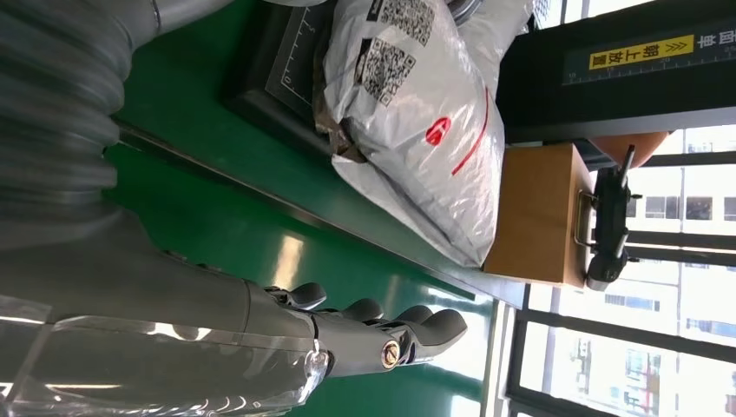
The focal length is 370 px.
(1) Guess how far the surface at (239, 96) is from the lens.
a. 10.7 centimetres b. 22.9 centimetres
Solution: b.
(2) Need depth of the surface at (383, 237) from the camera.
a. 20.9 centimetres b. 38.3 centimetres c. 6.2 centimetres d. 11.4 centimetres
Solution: b.
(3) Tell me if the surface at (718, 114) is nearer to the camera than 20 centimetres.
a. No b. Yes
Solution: a.
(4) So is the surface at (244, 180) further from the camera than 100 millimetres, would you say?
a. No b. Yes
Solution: b.
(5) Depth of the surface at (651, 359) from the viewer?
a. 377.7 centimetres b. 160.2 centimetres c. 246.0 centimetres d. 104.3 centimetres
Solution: c.
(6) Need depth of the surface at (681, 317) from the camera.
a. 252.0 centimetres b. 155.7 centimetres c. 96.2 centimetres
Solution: a.
